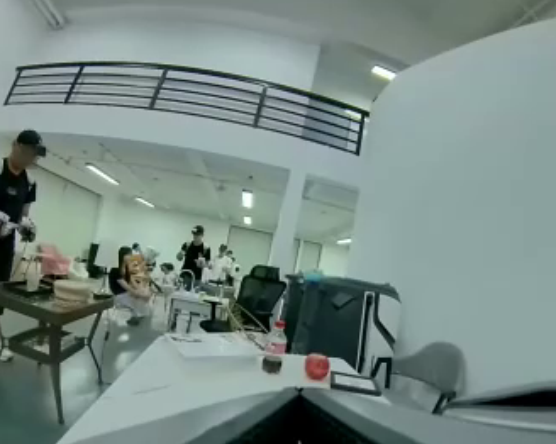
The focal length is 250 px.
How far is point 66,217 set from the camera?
5365mm

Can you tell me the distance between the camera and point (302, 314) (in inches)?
67.19

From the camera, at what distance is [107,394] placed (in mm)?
395

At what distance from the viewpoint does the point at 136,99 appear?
344.7 cm

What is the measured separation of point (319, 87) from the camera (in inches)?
177.97

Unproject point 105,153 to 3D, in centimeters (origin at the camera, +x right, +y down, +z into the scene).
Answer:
(-285.2, -121.7, 391.0)

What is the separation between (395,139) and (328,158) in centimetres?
99.4

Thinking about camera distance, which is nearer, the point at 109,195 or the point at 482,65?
the point at 482,65

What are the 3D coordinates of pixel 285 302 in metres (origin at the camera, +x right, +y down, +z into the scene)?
(0.071, 0.800, 2.461)

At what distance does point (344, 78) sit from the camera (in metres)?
4.52

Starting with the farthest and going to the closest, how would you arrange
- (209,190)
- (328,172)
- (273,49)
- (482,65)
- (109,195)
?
(109,195)
(209,190)
(273,49)
(328,172)
(482,65)

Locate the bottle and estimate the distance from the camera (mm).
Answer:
(275, 349), 673 mm

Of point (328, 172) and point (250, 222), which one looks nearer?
point (328, 172)

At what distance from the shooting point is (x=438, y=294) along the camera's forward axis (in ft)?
4.73

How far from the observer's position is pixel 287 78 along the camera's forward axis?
3744 millimetres

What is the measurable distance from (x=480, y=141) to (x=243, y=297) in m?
2.37

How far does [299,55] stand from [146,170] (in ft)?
10.70

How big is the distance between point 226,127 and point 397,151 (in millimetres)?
2135
